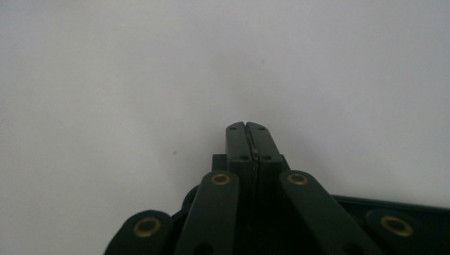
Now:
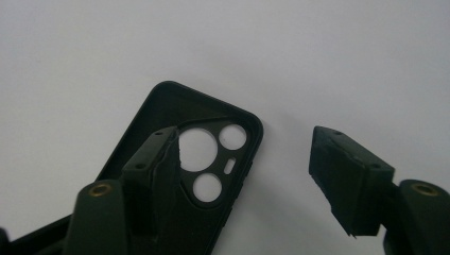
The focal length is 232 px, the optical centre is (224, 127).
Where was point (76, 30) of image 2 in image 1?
[304, 42]
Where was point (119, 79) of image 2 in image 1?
[358, 135]
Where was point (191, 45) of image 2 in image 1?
out of view
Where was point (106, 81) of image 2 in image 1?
[341, 131]
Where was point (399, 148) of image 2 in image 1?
out of view
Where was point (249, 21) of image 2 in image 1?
out of view
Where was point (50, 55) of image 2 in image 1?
[269, 64]
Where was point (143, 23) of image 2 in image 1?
[389, 69]
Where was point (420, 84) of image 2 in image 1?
out of view
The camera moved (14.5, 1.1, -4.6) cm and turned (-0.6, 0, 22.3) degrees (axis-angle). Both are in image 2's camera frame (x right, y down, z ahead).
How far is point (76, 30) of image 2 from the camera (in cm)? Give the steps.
Match in image 1: (304, 42)
Lens distortion: small
Without the rotation = (304, 42) rotated by (0.6, 0, -22.3) degrees = (265, 15)
Parallax in x = 265 - 76 = 189 px
Pixels from centre = 265 - 224 = 41 px
Depth = (focal length × move right - pixels from centre × move ahead) / parallax = (232 × 14.5 - 41 × (-4.6)) / 189 = (3364 - (-188.6)) / 189 = 3552.6 / 189 = 18.8 cm
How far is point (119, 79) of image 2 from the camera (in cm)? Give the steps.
Match in image 1: (358, 135)
Lens distortion: small
Without the rotation = (358, 135) rotated by (0.6, 0, -22.3) degrees = (351, 81)
Parallax in x = 351 - 119 = 232 px
Pixels from centre = 351 - 224 = 127 px
Depth = (focal length × move right - pixels from centre × move ahead) / parallax = (232 × 14.5 - 127 × (-4.6)) / 232 = (3364 - (-584.2)) / 232 = 3948.2 / 232 = 17.0 cm
